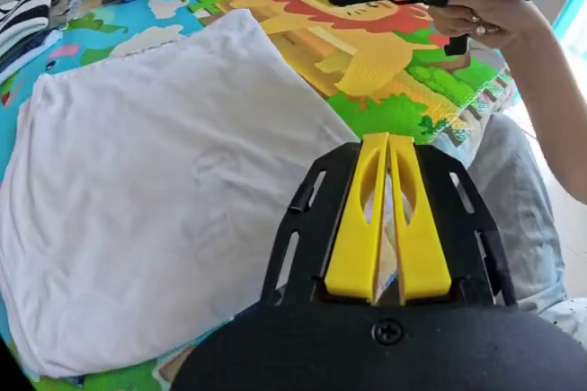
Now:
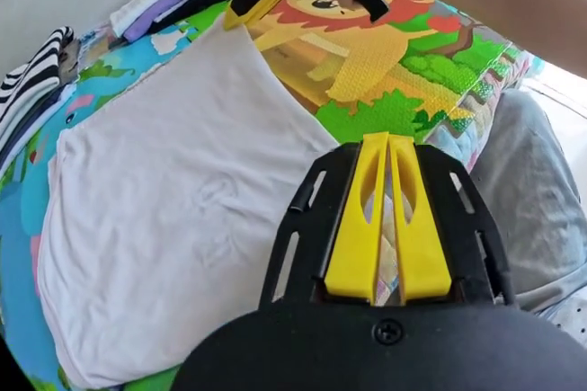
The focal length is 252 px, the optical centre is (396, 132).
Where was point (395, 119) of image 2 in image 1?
[402, 120]
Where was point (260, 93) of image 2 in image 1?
[269, 73]
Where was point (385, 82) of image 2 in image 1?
[392, 85]
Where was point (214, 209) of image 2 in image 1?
[211, 183]
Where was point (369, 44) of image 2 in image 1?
[375, 47]
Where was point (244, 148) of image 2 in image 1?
[250, 124]
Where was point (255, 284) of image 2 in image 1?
[256, 271]
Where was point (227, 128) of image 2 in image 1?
[231, 101]
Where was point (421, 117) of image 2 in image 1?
[426, 121]
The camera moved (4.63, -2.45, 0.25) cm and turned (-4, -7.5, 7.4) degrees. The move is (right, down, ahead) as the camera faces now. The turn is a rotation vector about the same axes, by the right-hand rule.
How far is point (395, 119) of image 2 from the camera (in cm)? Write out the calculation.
Match in image 1: (402, 120)
Lens distortion: small
With the camera's turn undone = (402, 120) rotated by (4, 7.5, -7.4) degrees = (433, 99)
Disparity in x = 433 − 395 = 38 px
Pixels from centre = 433 − 396 = 37 px
Depth = (focal length × move right − pixels from centre × move ahead) / disparity = (252 × 4.63 − 37 × 0.25) / 38 = (1166.76 − 9.25) / 38 = 1157.51 / 38 = 30.5 cm
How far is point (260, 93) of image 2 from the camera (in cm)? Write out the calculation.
Match in image 1: (269, 73)
Lens distortion: too large to triangulate
Depth ≈ 29.0 cm
